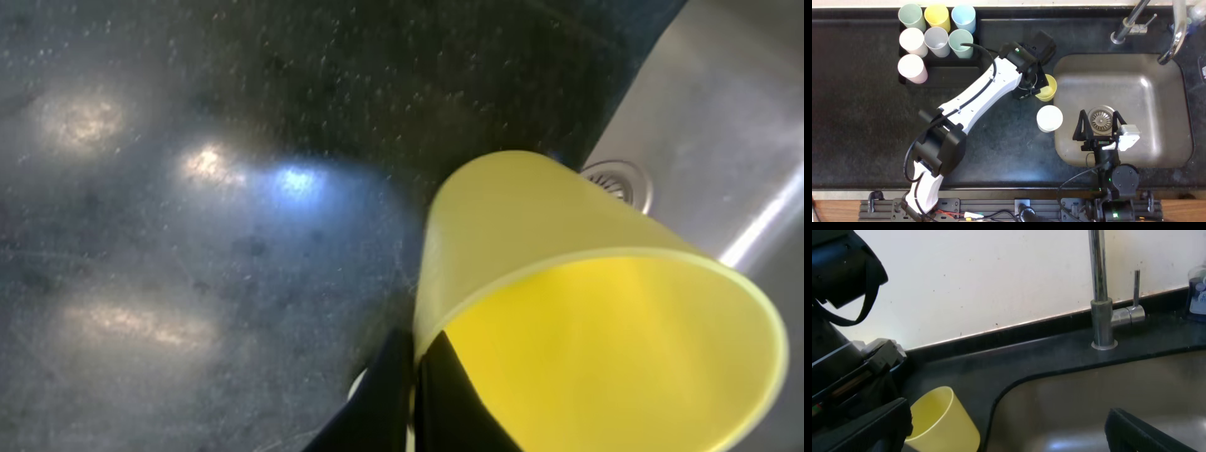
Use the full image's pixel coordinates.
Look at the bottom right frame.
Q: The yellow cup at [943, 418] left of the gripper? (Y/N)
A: Y.
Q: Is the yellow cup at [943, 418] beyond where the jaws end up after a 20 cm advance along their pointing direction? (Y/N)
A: N.
